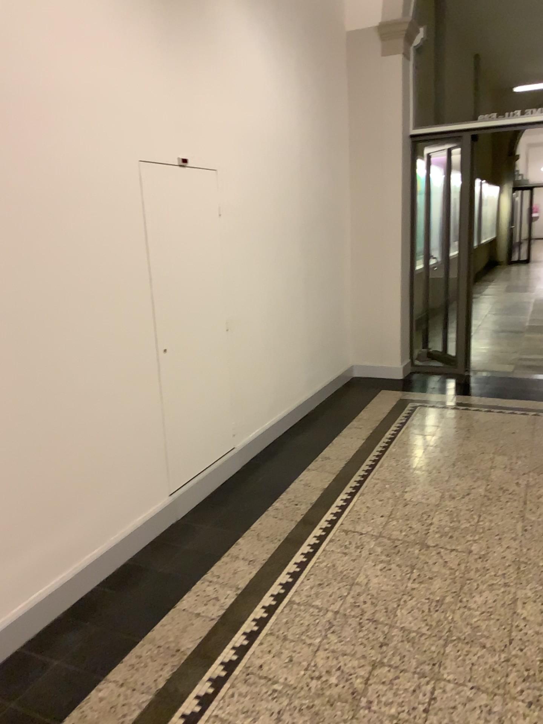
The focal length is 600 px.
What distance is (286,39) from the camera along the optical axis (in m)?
4.03

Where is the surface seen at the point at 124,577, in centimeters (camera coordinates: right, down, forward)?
(-62, 95, 255)

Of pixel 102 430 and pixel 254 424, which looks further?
pixel 254 424

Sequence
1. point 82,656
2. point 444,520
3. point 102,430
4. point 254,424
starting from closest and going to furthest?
point 82,656 < point 102,430 < point 444,520 < point 254,424

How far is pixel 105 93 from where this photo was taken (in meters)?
2.44

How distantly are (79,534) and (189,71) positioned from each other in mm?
2260

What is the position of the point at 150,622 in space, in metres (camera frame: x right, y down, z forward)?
(-0.45, 1.00, 2.23)

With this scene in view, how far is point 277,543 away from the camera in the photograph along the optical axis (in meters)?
2.78

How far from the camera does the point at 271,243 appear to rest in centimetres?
401

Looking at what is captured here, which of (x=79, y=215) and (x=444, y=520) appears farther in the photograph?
(x=444, y=520)

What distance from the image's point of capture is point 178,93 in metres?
2.92

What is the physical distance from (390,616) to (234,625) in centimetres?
58

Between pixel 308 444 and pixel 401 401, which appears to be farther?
pixel 401 401

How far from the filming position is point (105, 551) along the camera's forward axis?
101 inches

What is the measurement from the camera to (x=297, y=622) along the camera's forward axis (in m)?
2.21

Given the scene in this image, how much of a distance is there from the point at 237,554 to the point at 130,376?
0.93 m

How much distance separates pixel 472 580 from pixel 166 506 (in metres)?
1.46

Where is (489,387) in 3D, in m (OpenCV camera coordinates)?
(1.82, 0.28, 4.99)

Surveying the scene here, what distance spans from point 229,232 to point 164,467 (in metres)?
1.39

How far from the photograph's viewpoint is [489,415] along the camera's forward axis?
173 inches

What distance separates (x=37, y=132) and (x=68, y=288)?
566 mm

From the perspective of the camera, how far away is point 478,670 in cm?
194

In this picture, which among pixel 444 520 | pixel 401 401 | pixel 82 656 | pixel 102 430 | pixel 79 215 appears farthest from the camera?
pixel 401 401
